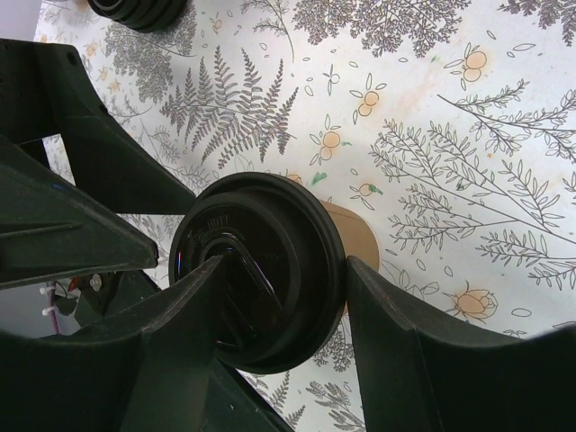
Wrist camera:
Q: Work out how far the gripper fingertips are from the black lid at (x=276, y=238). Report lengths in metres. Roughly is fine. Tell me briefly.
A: I'd put it at 0.02 meters.
